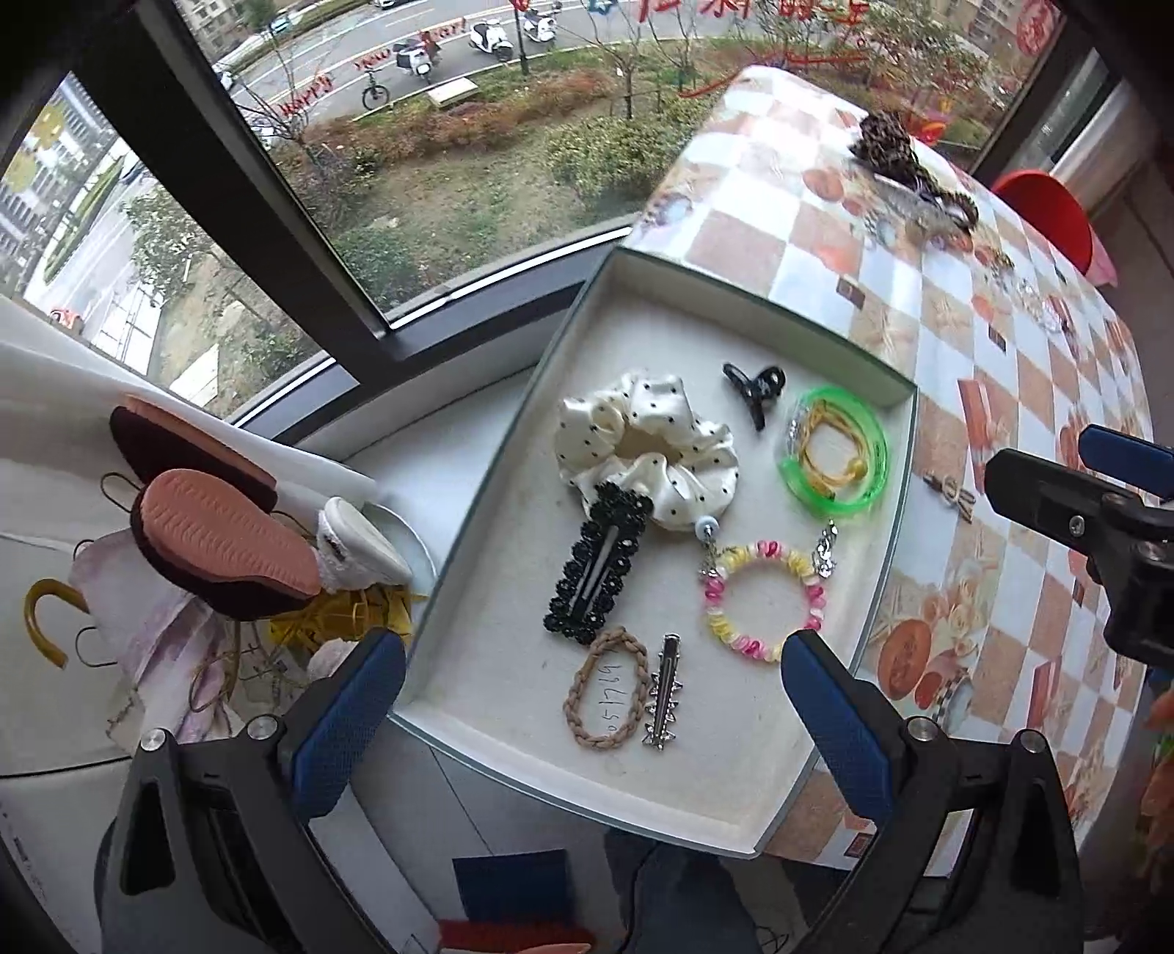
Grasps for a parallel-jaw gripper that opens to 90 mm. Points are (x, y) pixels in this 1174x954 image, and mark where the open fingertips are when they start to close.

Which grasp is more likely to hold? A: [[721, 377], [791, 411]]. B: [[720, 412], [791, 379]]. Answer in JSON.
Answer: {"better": "B", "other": "blocked"}

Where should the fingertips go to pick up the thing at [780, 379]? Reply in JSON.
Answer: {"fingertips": [[715, 407], [792, 378]]}

